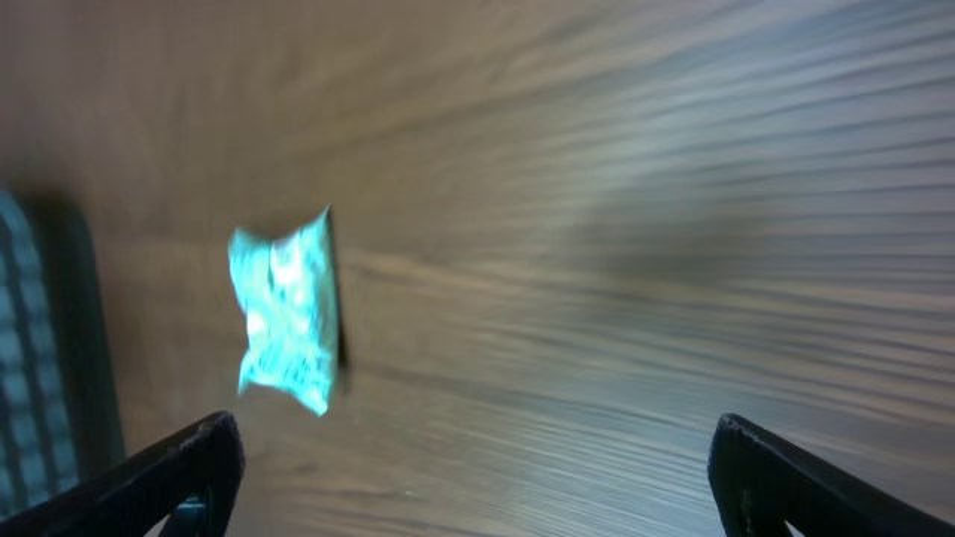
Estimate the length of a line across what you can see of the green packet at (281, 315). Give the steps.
Physical size ≈ 6.0 cm
Edges: (247, 318), (336, 311)
Size in the image = sqrt((336 - 247)^2 + (318 - 311)^2) = 89 px
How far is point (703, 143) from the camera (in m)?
0.214
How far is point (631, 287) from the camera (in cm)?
23.8
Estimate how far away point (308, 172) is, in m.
0.318
